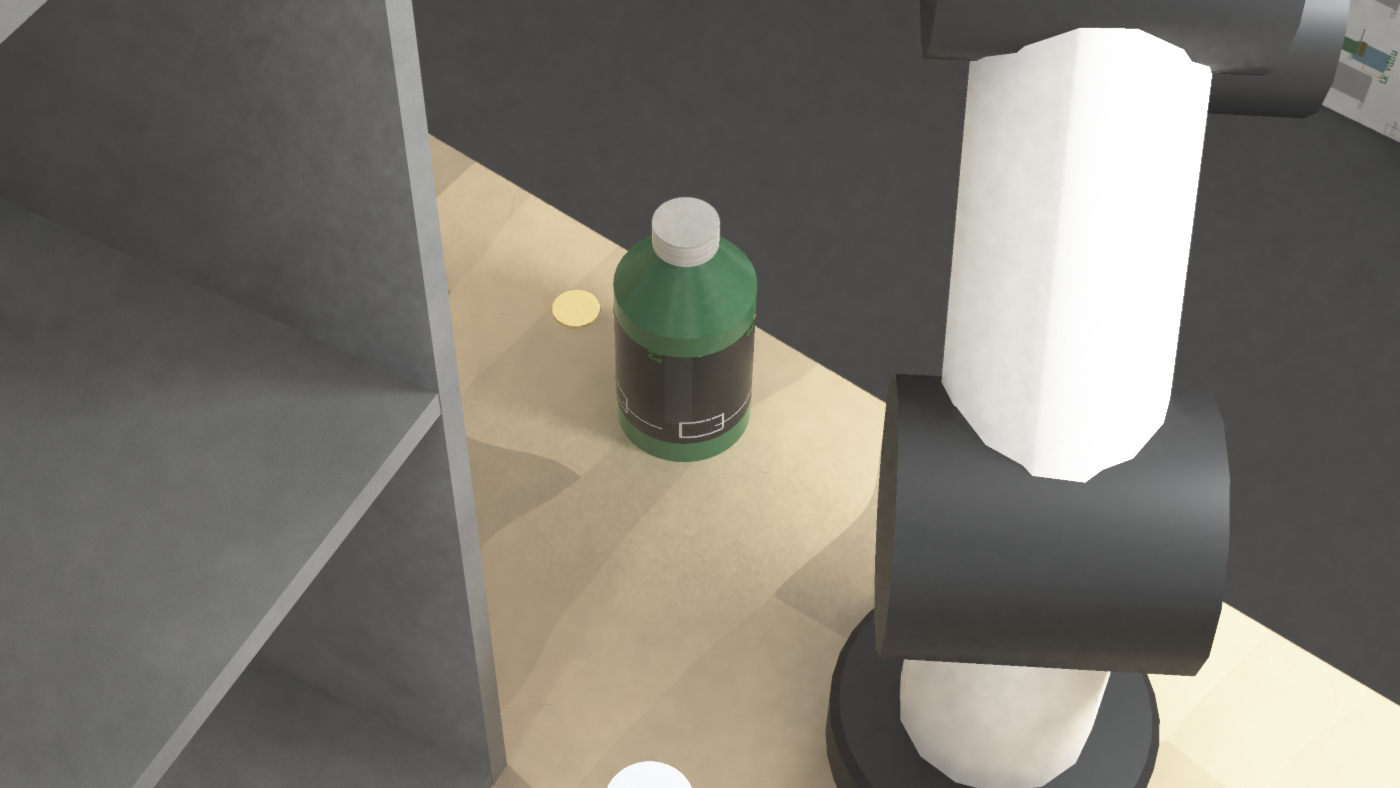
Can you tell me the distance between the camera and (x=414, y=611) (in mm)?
821

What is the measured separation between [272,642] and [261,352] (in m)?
0.249

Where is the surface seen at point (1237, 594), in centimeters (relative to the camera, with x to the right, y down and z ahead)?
(45.3, 16.9, 177.1)

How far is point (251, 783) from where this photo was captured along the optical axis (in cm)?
89.5

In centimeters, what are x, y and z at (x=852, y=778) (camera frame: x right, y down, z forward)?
(6.4, 16.1, 87.9)

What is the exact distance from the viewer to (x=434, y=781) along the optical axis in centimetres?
89.7

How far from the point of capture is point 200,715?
24.56 inches

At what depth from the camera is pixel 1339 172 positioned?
2.075m

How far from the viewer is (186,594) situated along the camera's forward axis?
25.26 inches

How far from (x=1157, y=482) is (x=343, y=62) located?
325 millimetres

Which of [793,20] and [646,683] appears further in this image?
[793,20]

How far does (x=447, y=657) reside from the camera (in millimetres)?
837

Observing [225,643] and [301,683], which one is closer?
[225,643]

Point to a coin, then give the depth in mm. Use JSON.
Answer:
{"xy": [576, 309], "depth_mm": 1072}

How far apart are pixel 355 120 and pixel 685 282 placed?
34.6cm

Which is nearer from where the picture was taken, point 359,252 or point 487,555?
point 359,252

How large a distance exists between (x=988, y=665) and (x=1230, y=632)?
0.211 metres

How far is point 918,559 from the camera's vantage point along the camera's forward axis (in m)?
0.738
